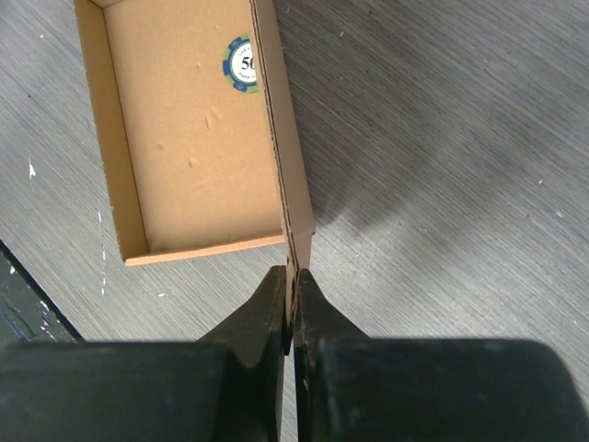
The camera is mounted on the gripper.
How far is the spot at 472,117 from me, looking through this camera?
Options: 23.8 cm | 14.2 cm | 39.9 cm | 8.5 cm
23.8 cm
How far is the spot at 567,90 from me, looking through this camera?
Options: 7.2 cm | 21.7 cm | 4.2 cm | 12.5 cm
21.7 cm
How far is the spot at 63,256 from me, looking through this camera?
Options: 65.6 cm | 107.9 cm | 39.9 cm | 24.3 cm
39.9 cm
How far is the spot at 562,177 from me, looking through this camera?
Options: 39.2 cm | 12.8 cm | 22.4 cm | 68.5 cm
22.4 cm
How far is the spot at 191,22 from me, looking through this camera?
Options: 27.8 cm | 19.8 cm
27.8 cm
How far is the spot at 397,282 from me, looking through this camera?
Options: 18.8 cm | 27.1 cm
27.1 cm
